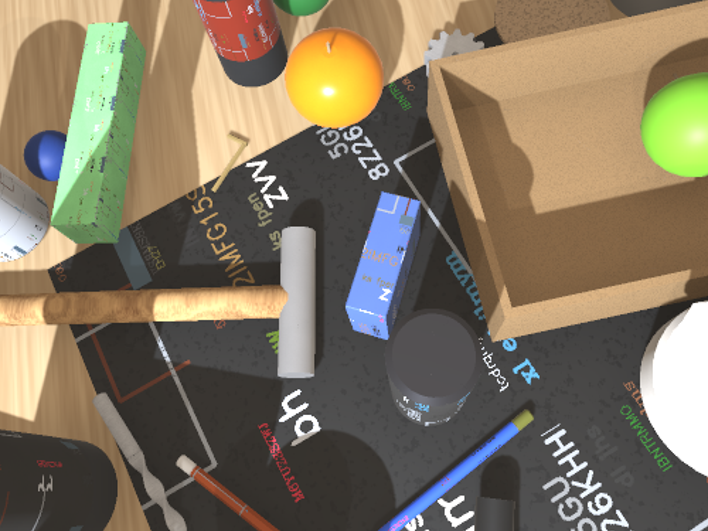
the can @ <432, 364> camera distance (m): 0.368
nearer the camera, the spot at <545, 98> or the box @ <384, 265>: box @ <384, 265>
the hammer @ <167, 306> depth (from camera) (m): 0.505
point-to-point distance the hammer @ <167, 306>–the box @ <384, 265> (m): 0.171
camera range to the spot at <622, 319> (m): 0.501
the spot at <545, 98> ↔ the spot at <686, 54> distance (m): 0.119
the spot at <40, 475> vs the spot at <622, 80> nearer: spot at <40, 475>
